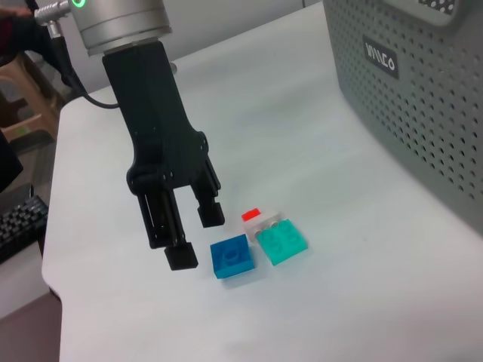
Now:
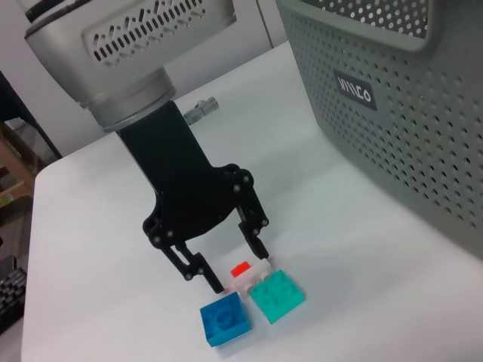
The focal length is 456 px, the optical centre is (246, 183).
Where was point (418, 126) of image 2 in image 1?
[434, 98]
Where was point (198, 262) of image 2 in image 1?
[211, 204]
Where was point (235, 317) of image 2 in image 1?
[242, 255]
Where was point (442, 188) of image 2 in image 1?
[448, 159]
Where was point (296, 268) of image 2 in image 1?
[302, 220]
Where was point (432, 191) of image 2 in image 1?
[438, 162]
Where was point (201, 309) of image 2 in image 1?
[211, 246]
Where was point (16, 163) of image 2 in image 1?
[34, 95]
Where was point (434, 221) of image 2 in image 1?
[436, 190]
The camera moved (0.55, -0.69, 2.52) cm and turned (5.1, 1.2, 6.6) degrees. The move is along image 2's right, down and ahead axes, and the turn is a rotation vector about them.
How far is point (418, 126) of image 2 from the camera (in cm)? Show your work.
In image 1: (434, 98)
Lens distortion: small
With the camera's turn undone = (434, 98) rotated by (-5.1, -1.2, -6.6) degrees = (412, 120)
Disparity in x = 412 - 418 = -6 px, too small to triangulate
Depth by eye: about 28.2 cm
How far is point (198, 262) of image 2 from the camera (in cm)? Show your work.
In image 1: (211, 204)
Lens distortion: small
With the camera's turn undone = (211, 204) rotated by (-5.1, -1.2, -6.6) degrees = (206, 249)
Disparity in y = 249 - 262 = -13 px
Pixels from centre = 249 - 183 = 66 px
Depth = (focal length * move down - pixels from centre * move ahead) / disparity = (456 * (-0.69) - 66 * 2.52) / (-13) = (-314.64 - 166.32) / (-13) = -480.96 / (-13) = 37.0 cm
